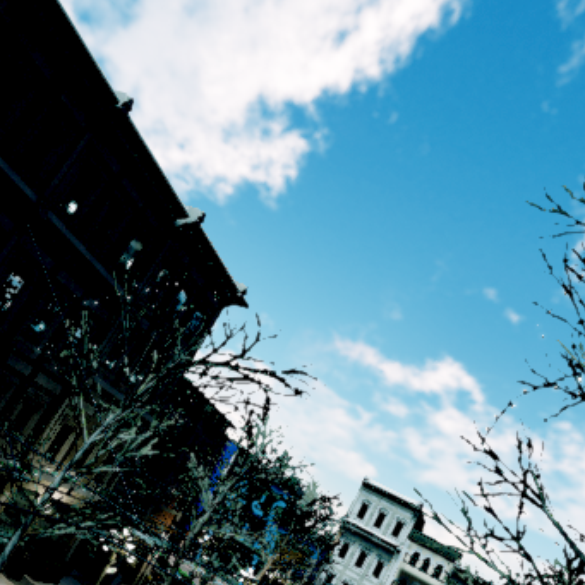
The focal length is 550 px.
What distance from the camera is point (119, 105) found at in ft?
53.2

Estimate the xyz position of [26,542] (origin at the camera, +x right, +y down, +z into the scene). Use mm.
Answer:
(-9554, 9002, 17507)

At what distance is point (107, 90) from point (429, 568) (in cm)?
4314

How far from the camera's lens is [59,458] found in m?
18.0

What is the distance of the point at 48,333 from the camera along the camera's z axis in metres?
16.7

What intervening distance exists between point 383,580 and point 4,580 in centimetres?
3570

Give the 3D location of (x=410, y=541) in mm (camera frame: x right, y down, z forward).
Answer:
(9822, 21143, 45295)

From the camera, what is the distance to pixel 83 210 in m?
16.8

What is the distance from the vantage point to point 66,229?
16036mm

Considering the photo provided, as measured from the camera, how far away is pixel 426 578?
4352 cm

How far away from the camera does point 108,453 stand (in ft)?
66.8

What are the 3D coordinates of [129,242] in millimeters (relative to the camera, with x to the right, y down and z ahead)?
(-5728, -1622, 18909)

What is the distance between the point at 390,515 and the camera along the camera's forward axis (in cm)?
4677

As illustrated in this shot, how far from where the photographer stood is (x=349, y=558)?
45.6 m
